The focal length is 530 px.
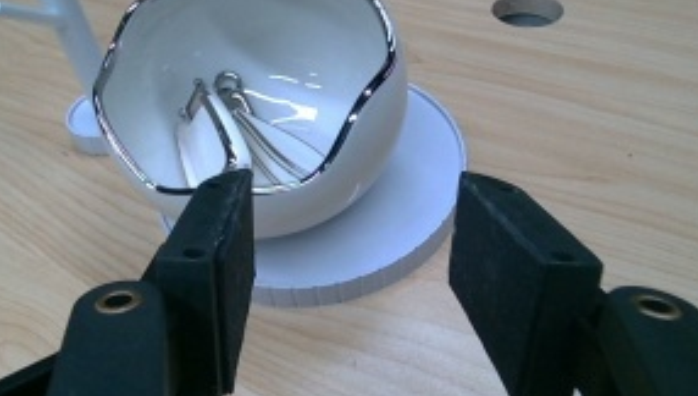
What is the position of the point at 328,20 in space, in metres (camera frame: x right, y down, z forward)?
(-0.010, -0.086, 0.256)

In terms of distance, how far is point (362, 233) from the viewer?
252mm

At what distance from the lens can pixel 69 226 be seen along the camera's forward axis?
0.287 meters

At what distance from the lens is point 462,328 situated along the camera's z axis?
232 mm

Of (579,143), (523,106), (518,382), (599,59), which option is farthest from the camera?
(599,59)

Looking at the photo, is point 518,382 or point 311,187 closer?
point 518,382

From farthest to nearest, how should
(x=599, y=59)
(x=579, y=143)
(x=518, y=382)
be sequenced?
(x=599, y=59) → (x=579, y=143) → (x=518, y=382)

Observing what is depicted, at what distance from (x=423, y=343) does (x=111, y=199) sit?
0.632 ft

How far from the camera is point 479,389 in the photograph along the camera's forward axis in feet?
0.701

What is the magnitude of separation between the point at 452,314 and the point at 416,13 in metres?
0.254

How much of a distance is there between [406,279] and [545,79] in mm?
174

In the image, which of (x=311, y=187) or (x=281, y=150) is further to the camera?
(x=281, y=150)

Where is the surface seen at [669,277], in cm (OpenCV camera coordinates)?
(14.0, 3.5, 24.2)

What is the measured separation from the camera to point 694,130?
0.988ft

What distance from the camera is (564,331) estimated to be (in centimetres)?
7.7

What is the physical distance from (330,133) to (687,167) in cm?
18.5

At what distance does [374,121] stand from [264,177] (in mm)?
58

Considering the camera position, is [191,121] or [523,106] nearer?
[191,121]

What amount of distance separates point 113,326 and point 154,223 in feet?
0.771

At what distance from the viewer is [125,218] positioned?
287 millimetres

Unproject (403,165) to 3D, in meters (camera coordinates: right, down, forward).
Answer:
(0.028, -0.017, 0.280)

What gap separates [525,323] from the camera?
0.255ft

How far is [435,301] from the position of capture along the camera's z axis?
24.1cm
